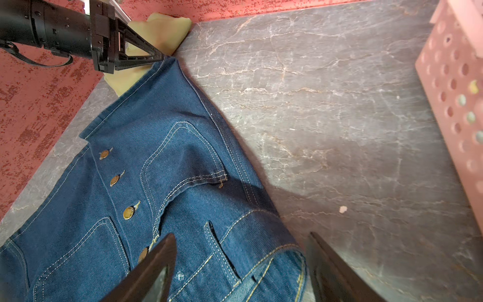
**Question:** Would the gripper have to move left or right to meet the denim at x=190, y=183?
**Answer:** Left, as far as I can tell.

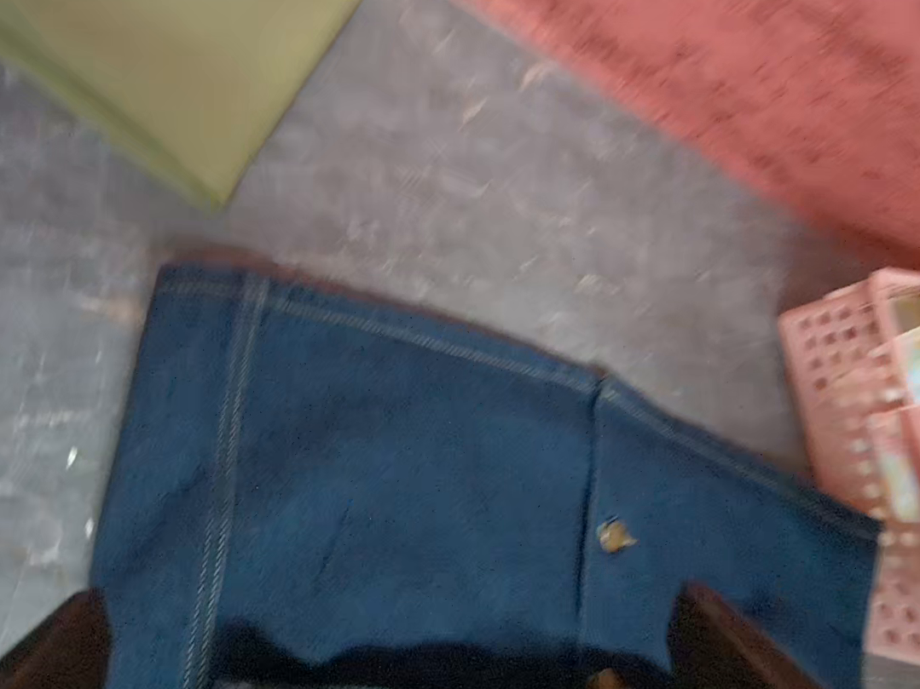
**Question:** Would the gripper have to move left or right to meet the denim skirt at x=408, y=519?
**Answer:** Right, as far as I can tell.

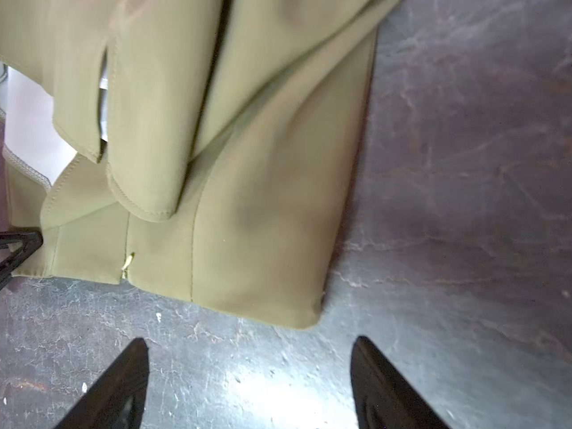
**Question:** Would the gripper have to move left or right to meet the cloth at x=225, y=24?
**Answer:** Left, as far as I can tell.

